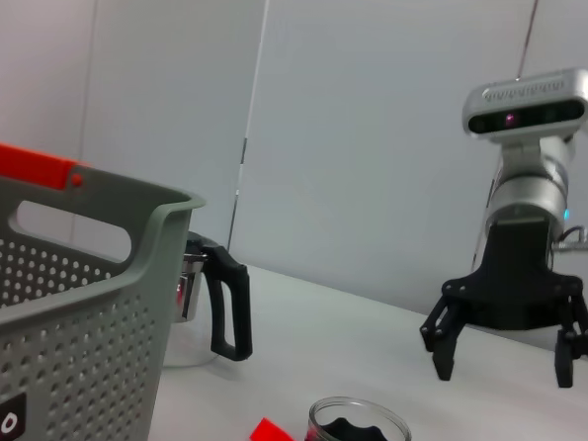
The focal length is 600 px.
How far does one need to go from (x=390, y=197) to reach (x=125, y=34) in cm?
46.4

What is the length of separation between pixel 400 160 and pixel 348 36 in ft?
0.668

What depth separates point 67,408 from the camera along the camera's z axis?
300mm

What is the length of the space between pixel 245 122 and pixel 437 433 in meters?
0.587

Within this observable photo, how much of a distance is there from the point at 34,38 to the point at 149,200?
0.783ft

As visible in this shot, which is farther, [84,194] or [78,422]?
[84,194]

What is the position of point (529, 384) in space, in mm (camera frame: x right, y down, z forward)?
(275, 192, 715)

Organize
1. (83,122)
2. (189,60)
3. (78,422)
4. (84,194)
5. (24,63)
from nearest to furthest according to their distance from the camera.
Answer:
(78,422) → (84,194) → (24,63) → (83,122) → (189,60)

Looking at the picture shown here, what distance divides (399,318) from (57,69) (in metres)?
0.554

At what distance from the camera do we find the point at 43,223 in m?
0.617

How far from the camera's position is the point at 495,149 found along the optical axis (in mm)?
872

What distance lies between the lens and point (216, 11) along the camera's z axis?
2.660ft

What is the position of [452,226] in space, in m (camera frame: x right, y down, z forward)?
(0.238, 0.010, 0.911)

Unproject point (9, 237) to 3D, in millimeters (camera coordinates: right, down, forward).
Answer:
(-220, 13, 467)

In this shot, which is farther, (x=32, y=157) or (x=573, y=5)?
(x=573, y=5)

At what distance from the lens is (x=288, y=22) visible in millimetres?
937

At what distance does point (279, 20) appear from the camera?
0.941 meters

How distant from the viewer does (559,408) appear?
66.2 cm

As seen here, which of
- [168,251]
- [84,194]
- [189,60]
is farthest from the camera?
[189,60]

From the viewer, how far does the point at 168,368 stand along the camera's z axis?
581mm

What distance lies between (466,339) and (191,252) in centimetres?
44.9

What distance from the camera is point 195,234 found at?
60.7 cm

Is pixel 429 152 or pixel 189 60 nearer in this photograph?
pixel 189 60
